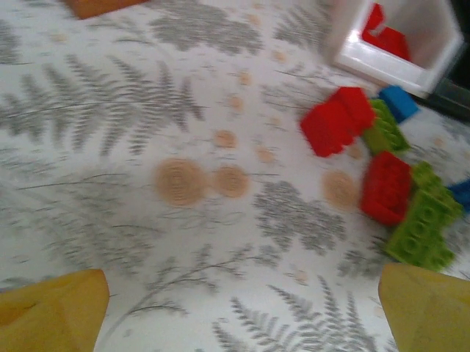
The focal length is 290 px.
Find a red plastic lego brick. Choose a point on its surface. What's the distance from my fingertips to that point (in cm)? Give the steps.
Where the fingertips would meet: pixel (243, 281), depth ≈ 9.4 cm
Red plastic lego brick: pixel (387, 181), depth ≈ 26.0 cm
Ahead = object depth - fingertip depth = 26.0 - 9.4 = 16.6 cm
Right of the fingertips ≈ 13.5 cm
Down from the fingertips ≈ -3.0 cm
Total distance = √(ahead² + right² + down²) = √(16.6² + 13.5² + (-3.0)²) = 21.6 cm
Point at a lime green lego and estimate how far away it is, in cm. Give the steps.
Location: (384, 136)
Opposite edges: (363, 139), (395, 121)
Size in pixels = √((395 - 363)² + (139 - 121)²) = 37 px
True size ≈ 3.9 cm
Distance = focal length × true size / size in pixels = 290 × 3.9 / 37 = 30.6 cm
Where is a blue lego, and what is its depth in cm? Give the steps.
Location: (399, 100)
Opposite edges: (387, 87), (409, 117)
Size in pixels = √((409 - 387)² + (117 - 87)²) = 37 px
True size ≈ 3.9 cm
Distance = focal length × true size / size in pixels = 290 × 3.9 / 37 = 30.6 cm
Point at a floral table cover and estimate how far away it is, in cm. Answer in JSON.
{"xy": [269, 268], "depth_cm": 21.1}
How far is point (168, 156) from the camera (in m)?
0.223
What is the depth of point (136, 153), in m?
0.216
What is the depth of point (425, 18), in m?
0.357
